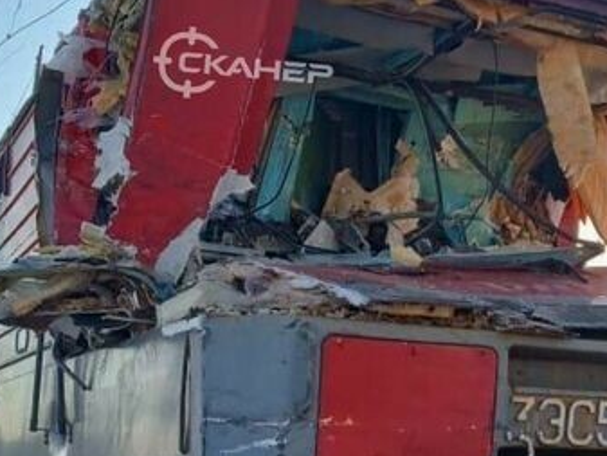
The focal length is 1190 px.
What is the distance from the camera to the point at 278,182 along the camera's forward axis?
18.3 feet

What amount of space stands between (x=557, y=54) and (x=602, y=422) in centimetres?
192

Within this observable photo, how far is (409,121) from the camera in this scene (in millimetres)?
5911

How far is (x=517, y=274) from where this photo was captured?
4930 mm

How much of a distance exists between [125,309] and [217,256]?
438 millimetres

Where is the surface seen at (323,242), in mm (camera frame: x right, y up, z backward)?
(91, -65, -5357)

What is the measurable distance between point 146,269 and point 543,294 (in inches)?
60.1

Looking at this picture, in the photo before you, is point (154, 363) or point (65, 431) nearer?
point (154, 363)

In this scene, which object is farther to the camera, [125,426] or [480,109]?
[480,109]

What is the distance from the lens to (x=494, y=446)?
13.7 ft

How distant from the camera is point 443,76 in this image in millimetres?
5796

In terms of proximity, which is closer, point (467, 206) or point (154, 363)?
point (154, 363)

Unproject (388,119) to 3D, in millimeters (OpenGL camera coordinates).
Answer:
(425, 536, -5959)

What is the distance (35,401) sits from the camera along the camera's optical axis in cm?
680

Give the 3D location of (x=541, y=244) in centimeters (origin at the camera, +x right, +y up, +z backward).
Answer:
(115, -8, -571)

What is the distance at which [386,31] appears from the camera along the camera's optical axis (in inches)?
214

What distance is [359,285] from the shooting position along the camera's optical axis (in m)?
4.19

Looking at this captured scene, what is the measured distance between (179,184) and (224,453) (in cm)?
123

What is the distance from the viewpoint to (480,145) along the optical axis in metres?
6.01

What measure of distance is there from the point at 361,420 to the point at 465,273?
1.05 meters

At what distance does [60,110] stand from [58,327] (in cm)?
105
